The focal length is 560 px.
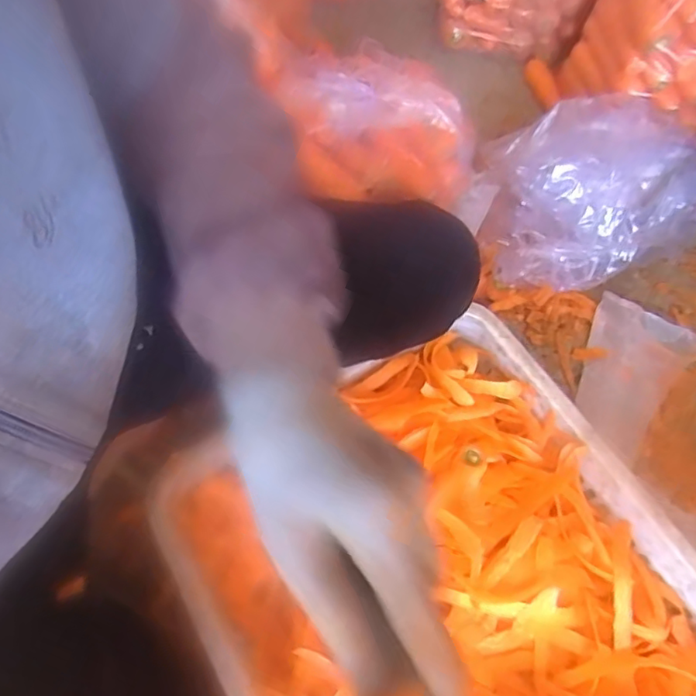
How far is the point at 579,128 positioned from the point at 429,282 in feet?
1.866

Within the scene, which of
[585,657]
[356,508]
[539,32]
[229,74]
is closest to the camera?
[356,508]

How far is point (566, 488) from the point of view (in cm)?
51.4

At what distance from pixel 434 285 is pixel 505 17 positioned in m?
0.751

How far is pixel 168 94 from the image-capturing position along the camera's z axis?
295 mm

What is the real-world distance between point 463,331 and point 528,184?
37.1 cm

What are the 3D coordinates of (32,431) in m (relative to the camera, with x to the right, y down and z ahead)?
(-0.135, 0.035, 0.236)

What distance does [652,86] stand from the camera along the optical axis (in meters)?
0.868

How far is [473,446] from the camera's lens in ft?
1.667

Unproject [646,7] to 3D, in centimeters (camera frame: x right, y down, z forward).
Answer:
(41.9, -48.0, 79.5)

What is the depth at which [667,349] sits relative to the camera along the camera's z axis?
84.0cm

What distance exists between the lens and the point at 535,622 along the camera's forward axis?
46.0 cm

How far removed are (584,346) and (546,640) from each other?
0.507 meters

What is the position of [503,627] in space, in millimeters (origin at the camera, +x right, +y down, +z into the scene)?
(124, 224, 454)

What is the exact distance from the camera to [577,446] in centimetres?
51.4

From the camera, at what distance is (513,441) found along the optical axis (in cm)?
53.8

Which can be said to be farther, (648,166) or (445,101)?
(648,166)

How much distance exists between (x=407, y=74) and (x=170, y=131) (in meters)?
0.482

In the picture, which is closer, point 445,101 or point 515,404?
point 515,404

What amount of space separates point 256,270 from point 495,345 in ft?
1.164

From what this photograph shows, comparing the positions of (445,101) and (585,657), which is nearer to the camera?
(585,657)

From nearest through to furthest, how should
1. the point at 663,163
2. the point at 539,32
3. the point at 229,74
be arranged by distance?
the point at 229,74, the point at 663,163, the point at 539,32

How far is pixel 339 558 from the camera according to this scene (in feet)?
0.751
